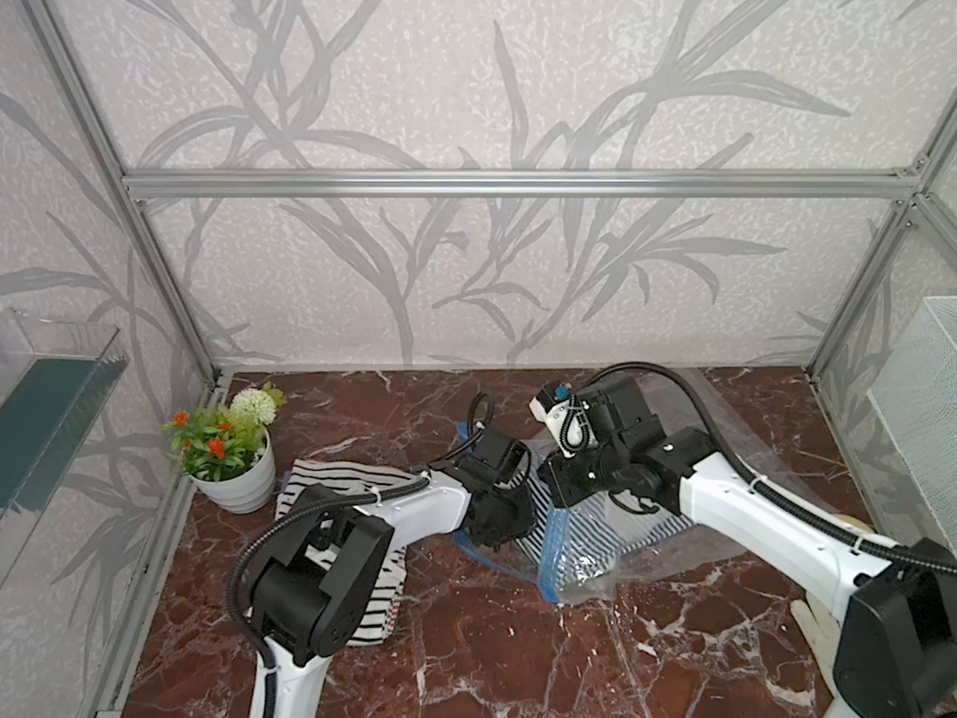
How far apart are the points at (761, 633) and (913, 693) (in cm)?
45.9
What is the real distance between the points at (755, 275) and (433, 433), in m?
0.632
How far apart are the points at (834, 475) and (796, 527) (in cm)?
64.8
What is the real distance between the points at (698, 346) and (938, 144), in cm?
47.6
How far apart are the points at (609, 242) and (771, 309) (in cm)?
35.1
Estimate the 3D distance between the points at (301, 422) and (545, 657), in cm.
59.4
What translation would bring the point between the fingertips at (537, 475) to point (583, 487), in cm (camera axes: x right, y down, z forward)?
4.7, 0.7, -10.6
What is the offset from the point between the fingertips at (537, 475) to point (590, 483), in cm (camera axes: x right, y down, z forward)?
5.3, 0.1, -12.3
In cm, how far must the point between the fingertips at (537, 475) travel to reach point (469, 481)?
14.7
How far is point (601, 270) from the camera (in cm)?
111.3
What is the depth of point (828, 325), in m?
1.196
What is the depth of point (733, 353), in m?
1.263
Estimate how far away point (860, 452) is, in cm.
115.9
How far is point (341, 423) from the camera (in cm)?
114.9
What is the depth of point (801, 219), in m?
1.037
